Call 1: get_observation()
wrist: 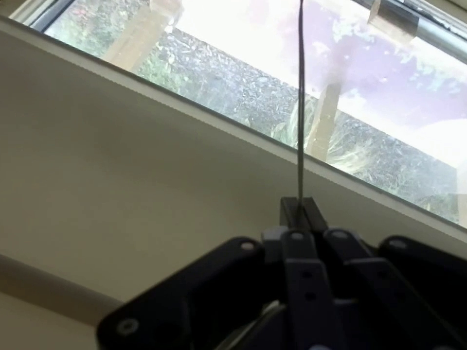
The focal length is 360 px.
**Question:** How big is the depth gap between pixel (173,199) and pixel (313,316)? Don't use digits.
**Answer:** Twenty-four centimetres

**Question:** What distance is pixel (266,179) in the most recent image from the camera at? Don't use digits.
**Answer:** Thirty-seven centimetres

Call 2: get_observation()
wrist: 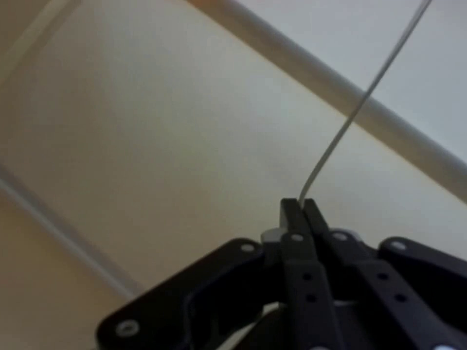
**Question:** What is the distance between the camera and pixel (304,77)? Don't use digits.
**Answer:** Twenty-nine centimetres

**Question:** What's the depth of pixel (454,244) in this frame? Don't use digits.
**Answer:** Twenty-seven centimetres

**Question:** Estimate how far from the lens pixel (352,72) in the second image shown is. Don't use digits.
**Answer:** Twenty-eight centimetres

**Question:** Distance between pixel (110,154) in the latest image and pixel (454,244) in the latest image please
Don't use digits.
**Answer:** Twenty-eight centimetres

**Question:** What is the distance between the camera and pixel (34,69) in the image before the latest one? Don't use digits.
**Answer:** Thirty-four centimetres

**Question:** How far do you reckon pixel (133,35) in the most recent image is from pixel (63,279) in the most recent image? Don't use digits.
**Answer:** Twenty-one centimetres

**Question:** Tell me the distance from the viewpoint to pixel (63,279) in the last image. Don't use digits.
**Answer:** Twenty-eight centimetres

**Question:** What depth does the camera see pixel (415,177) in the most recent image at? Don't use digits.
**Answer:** Twenty-eight centimetres

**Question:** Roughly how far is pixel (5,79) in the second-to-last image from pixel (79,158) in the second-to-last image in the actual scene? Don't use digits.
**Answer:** Eleven centimetres

